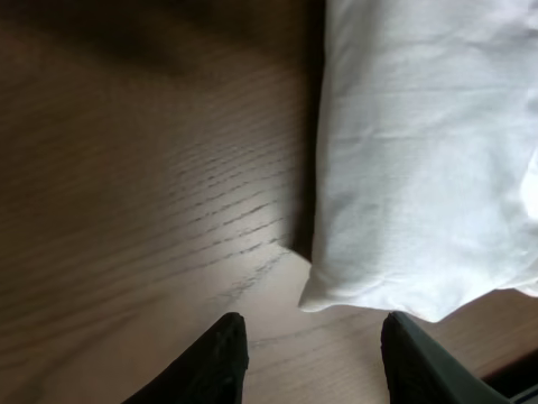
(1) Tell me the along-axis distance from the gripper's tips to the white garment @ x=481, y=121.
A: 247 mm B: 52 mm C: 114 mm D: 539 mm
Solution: C: 114 mm
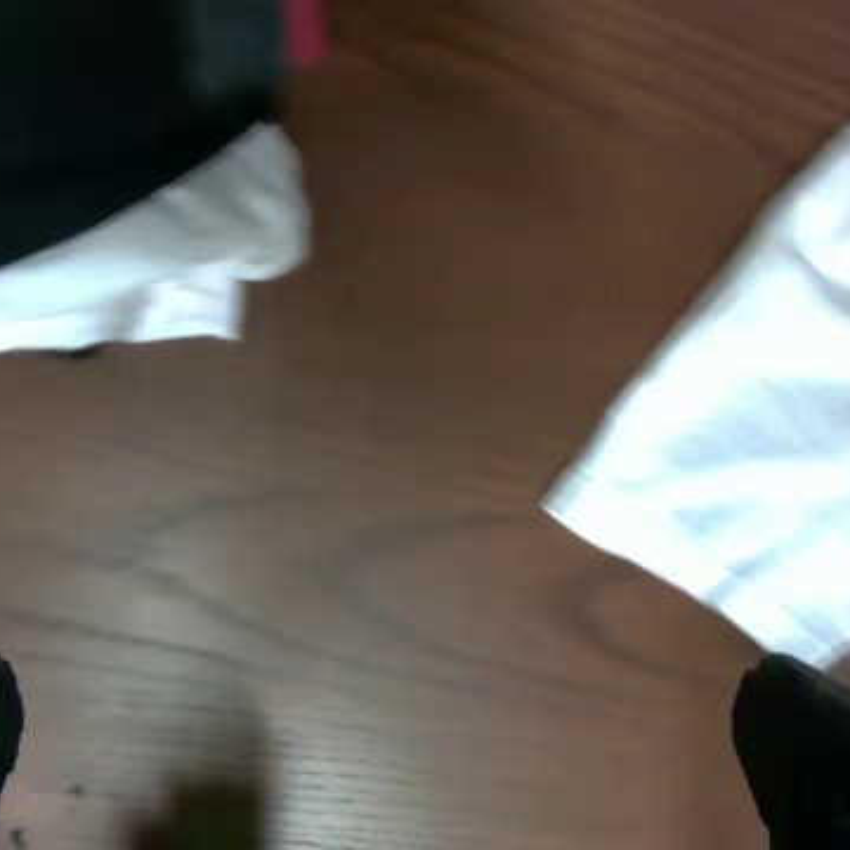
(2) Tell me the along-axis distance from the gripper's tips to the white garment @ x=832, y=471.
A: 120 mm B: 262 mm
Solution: B: 262 mm
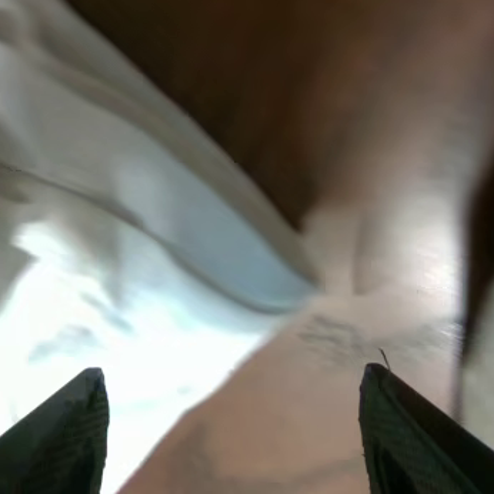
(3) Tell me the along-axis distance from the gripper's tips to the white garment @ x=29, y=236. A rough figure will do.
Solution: 26 mm
